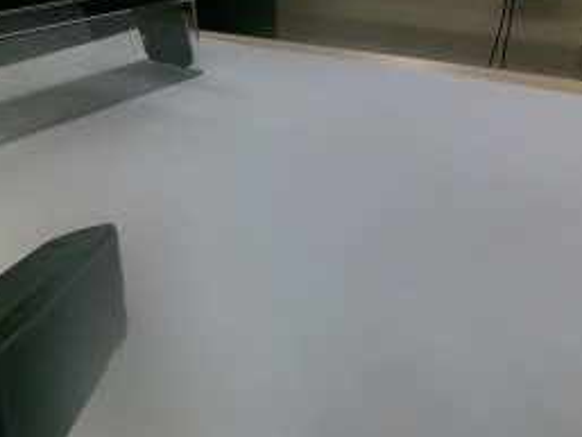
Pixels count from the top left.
pixel column 392, row 30/pixel column 247, row 422 closer to camera:
pixel column 247, row 422
far object pixel column 574, row 207 vs pixel column 130, row 349:
pixel column 574, row 207
camera depth of pixel column 444, row 105 (m):
0.39
